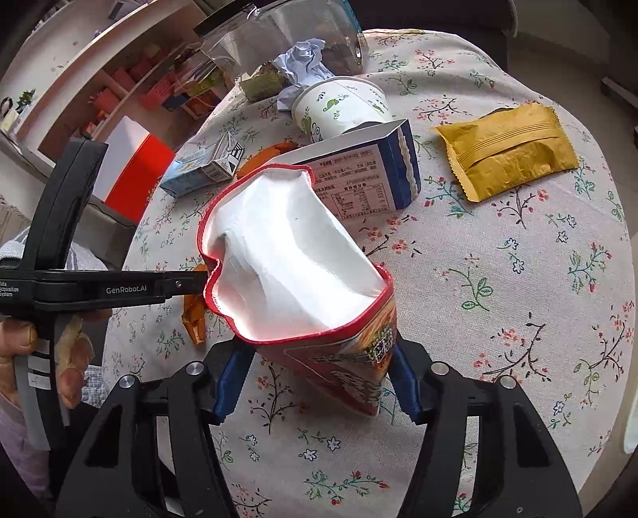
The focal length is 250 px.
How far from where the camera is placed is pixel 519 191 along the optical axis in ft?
0.41

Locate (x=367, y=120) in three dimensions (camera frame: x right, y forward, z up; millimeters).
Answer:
(30, 132, 86)

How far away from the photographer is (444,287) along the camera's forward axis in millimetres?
128

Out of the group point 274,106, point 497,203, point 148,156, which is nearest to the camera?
point 497,203

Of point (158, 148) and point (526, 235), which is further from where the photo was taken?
point (158, 148)

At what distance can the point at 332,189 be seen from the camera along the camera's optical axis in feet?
0.44

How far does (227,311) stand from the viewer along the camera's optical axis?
7.8 centimetres

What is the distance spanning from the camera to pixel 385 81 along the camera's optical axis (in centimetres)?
19.9

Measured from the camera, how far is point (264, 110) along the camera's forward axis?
0.879ft

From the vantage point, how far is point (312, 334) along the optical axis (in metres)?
0.07

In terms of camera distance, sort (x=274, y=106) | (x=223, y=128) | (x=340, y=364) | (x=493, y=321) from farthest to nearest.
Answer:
(x=223, y=128) > (x=274, y=106) > (x=493, y=321) > (x=340, y=364)

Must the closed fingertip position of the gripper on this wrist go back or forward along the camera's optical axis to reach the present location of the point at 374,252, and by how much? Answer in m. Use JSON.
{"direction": "forward", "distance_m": 0.023}

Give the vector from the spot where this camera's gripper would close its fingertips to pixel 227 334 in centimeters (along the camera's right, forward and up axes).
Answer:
(-7.2, 4.8, -2.1)

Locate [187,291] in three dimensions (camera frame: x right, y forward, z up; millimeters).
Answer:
(-99, 166, -23)

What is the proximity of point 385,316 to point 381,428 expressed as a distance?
89mm

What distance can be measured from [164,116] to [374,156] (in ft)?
4.80

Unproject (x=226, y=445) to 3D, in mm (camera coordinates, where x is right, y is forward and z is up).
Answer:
(-72, 142, -144)

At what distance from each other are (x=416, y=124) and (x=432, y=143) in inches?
1.14

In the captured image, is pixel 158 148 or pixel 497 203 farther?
pixel 158 148

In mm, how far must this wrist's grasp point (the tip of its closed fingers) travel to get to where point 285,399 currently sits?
59

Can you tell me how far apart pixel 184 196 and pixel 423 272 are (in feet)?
0.98

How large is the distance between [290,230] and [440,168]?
133 millimetres

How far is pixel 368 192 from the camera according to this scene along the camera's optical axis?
5.35 inches

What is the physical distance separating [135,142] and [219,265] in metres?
0.72

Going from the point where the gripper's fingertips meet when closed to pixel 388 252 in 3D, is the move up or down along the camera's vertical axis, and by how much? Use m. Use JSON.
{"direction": "up", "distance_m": 0.042}

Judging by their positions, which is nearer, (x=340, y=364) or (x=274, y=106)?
(x=340, y=364)

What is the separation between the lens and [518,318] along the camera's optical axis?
0.337 ft
